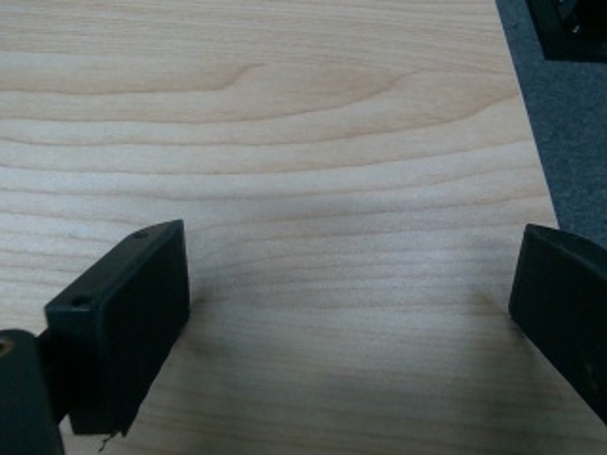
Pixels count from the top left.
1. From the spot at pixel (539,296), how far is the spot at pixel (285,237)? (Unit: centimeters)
Roughly 6.1 centimeters in a straight line.
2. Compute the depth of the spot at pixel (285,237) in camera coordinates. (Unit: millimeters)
Somewhere near 111 millimeters.
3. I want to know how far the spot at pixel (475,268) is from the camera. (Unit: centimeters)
Approximately 10.8 centimeters.
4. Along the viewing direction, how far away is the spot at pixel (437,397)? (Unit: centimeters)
Around 9.3 centimeters.
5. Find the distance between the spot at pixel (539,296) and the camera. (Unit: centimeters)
About 8.1 centimeters.
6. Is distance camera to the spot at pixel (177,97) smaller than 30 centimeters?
yep
